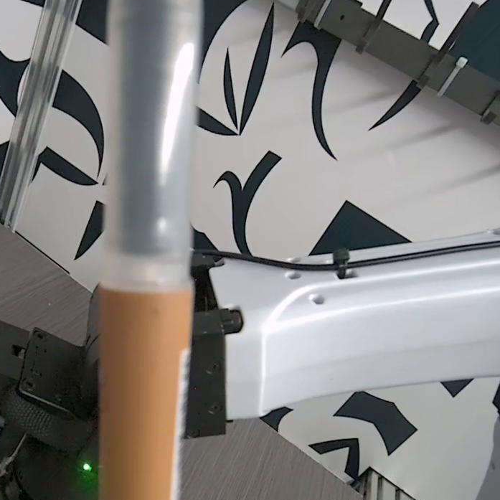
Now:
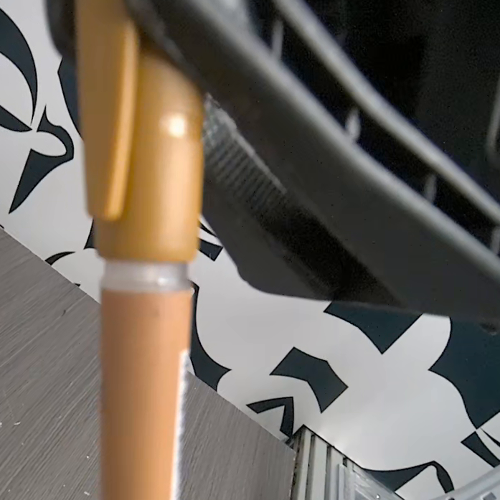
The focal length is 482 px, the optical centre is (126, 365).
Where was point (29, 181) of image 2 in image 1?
[94, 230]
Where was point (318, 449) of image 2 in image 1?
[385, 492]
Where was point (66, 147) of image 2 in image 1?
hidden
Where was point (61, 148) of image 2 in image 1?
hidden
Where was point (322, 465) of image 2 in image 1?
out of view
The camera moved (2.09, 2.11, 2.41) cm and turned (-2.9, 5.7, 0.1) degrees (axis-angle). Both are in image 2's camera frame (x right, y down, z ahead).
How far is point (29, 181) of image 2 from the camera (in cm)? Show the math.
Match in image 1: (94, 230)
Lens distortion: small, but non-square pixels can throw off triangulation
Depth by eye ≈ 76.2 cm
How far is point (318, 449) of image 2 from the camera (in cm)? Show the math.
Match in image 1: (385, 492)
Lens distortion: small, but non-square pixels can throw off triangulation
Depth by eye ≈ 73.5 cm
